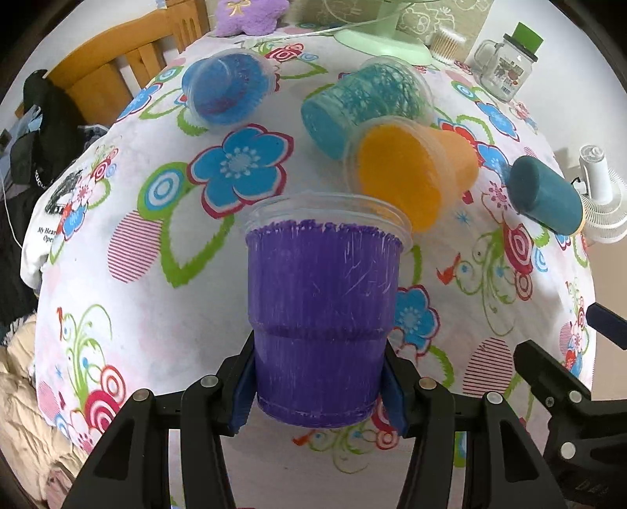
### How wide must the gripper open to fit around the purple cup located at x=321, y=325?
Around 5.4 cm

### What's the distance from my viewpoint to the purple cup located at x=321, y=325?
Around 7.4 cm

